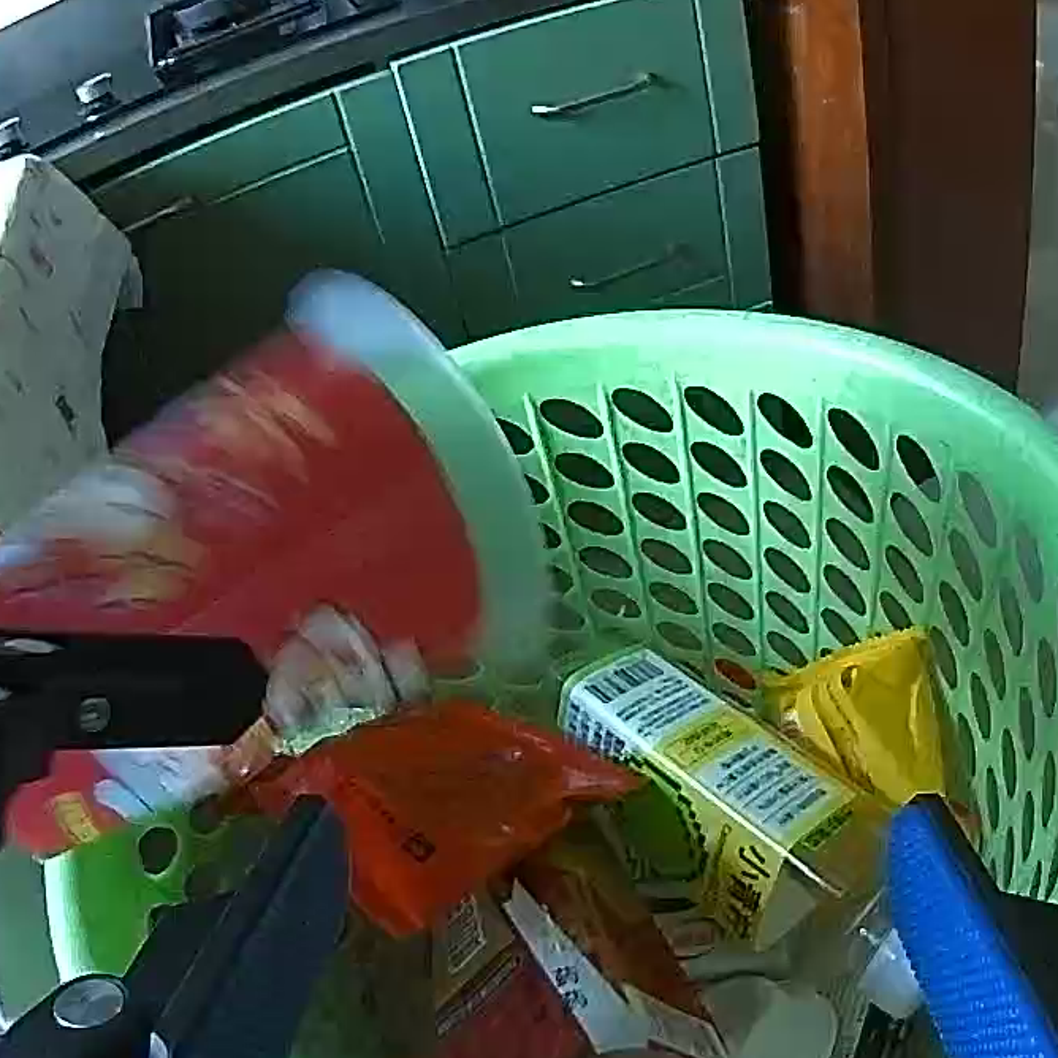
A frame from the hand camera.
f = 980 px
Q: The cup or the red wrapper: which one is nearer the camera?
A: the cup
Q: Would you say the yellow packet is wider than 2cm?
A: yes
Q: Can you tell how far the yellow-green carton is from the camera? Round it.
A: 29cm
